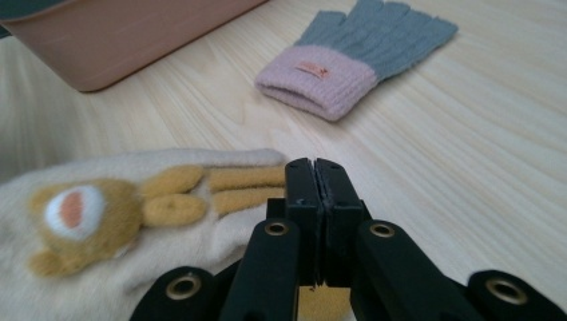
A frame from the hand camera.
<question>Is the camera closer to the spot at pixel (282, 83) than to the spot at pixel (483, 20)?</question>
<answer>Yes</answer>
<question>Between the spot at pixel (363, 75) and the spot at pixel (135, 249), which is at greater depth? Answer in a sentence.</question>
<answer>For the spot at pixel (363, 75) versus the spot at pixel (135, 249), the deeper object is the spot at pixel (363, 75).</answer>
<question>Roughly how far is the spot at pixel (483, 20) from the spot at pixel (46, 51) in the actual scene? No need to be exact. Answer in a sentence.</question>
<answer>A string stretched from the spot at pixel (483, 20) to the spot at pixel (46, 51) would measure 36 centimetres.</answer>
<question>The spot at pixel (264, 82) — depth? No need to be exact. Answer in a sentence.</question>
<answer>By my estimate, the spot at pixel (264, 82) is 22 centimetres from the camera.</answer>
<question>At what distance from the camera does the spot at pixel (46, 51) appear? No need to be exact. Answer in a sentence.</question>
<answer>Seen from the camera, the spot at pixel (46, 51) lies at a depth of 22 centimetres.</answer>
<question>What's the depth of the spot at pixel (448, 23) in this frame? No need to be exact. Answer in a sentence.</question>
<answer>The distance between the camera and the spot at pixel (448, 23) comes out to 24 centimetres.</answer>
